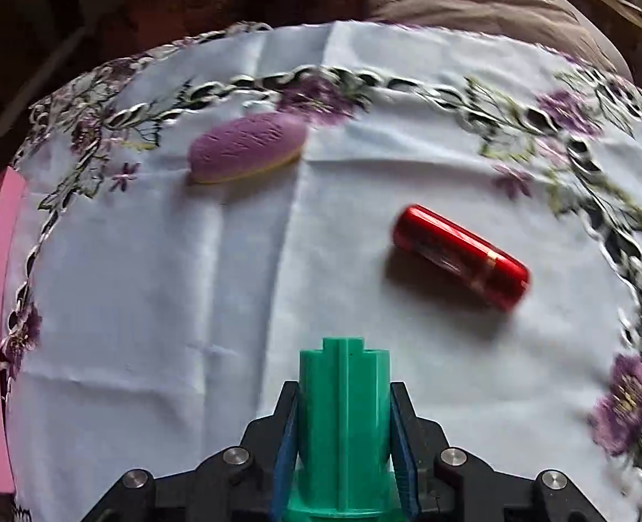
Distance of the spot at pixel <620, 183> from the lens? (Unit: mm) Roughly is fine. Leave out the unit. 179
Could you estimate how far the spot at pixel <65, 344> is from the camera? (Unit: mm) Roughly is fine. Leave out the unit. 165
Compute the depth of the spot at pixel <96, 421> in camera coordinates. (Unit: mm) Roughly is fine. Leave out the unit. 143
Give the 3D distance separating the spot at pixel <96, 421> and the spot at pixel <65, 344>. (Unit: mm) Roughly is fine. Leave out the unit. 56
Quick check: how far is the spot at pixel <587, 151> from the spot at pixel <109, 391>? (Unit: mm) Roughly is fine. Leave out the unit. 361
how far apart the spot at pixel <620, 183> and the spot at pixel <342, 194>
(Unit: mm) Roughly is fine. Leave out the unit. 215
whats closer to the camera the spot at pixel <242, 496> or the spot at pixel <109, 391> spot at pixel <242, 496>
